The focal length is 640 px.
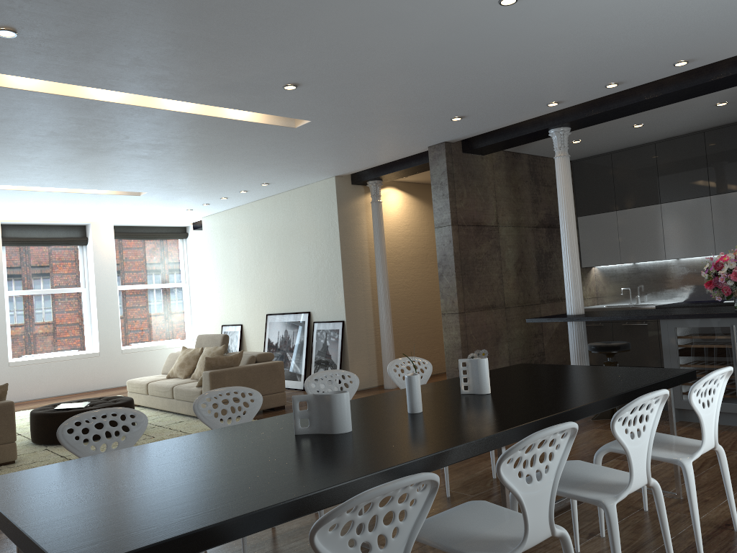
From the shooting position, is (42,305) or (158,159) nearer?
(158,159)

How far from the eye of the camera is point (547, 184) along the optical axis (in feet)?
28.4

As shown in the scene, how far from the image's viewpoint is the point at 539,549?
3.10 meters

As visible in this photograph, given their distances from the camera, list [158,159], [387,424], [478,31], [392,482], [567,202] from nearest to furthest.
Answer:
[392,482]
[387,424]
[478,31]
[567,202]
[158,159]

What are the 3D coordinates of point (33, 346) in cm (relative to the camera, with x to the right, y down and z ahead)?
(-580, 121, 1104)

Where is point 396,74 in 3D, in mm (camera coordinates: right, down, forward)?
(221, -1573, 4972)

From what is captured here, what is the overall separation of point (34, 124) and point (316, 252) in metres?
4.41

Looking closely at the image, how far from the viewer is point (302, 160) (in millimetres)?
7720

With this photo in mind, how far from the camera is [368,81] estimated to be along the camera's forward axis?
5.08 m

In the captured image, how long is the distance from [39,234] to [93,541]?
431 inches

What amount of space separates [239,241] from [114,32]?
712 cm

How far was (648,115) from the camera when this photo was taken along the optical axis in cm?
686

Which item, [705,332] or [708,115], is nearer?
[705,332]

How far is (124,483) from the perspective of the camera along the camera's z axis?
213 cm

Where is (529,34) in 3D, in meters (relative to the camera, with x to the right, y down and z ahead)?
(1.10, -1.66, 4.37)

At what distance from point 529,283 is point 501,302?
0.65m

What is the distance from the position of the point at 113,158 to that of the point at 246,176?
1.93m

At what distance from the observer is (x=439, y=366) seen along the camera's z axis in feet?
32.7

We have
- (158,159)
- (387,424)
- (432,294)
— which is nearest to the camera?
(387,424)

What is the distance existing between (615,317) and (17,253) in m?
9.83

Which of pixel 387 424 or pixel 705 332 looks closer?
pixel 387 424

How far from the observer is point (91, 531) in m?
1.68

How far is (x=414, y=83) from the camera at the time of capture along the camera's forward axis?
521 centimetres
